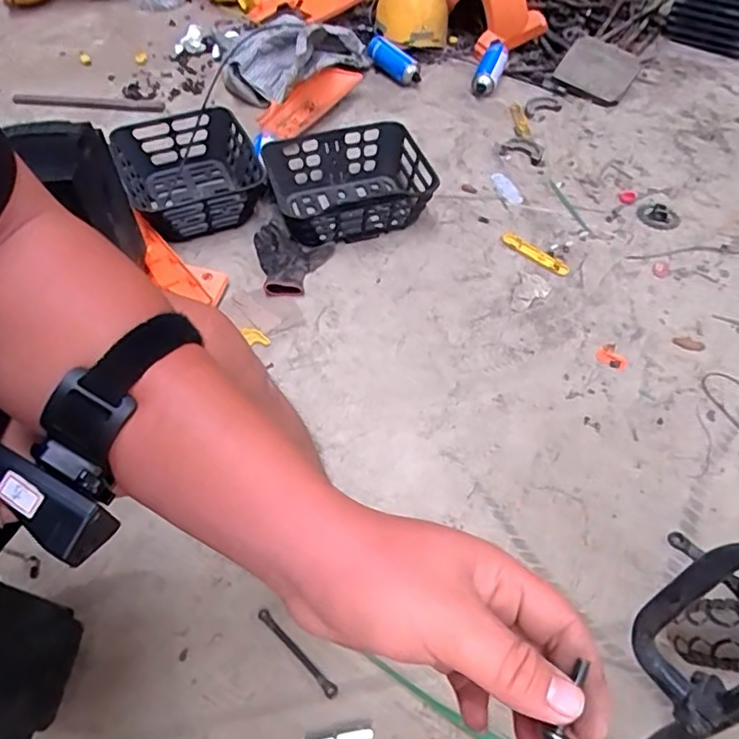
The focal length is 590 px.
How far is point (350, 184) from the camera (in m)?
1.179
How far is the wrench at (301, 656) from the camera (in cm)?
74.7
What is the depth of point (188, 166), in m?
1.184
